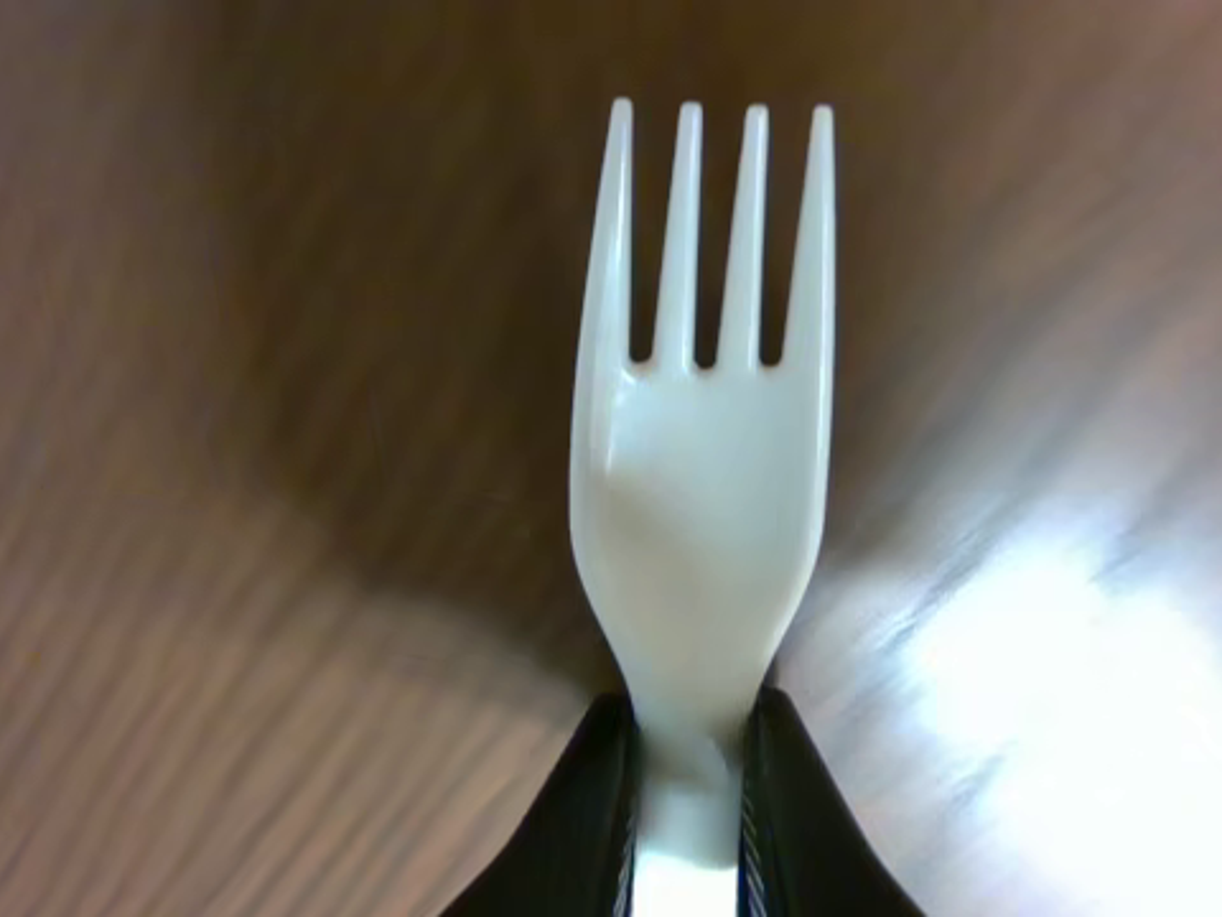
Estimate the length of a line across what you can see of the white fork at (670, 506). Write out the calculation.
Real span: about 2.7 cm
Edges: (570, 500), (824, 516)
Span in pixels = sqrt((824 - 570)^2 + (516 - 500)^2) = 255 px
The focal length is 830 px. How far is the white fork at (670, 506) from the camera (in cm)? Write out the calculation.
Depth = focal length * real span / span in pixels = 830 * 2.7 / 255 = 8.8 cm
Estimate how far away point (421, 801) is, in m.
0.109
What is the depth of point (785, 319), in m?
0.081
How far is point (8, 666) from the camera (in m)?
0.108
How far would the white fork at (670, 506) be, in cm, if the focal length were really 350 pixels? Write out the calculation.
Depth = focal length * real span / span in pixels = 350 * 2.7 / 255 = 3.7 cm
